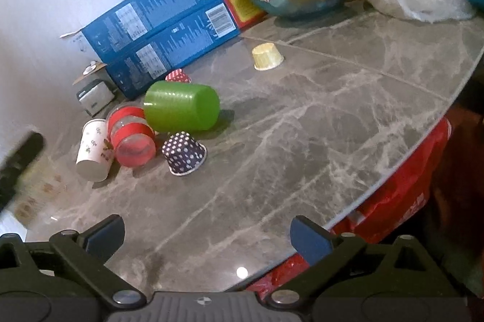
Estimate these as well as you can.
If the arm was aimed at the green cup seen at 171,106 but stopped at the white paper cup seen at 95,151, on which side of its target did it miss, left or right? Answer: left
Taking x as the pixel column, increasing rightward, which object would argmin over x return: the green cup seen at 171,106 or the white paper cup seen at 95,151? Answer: the white paper cup
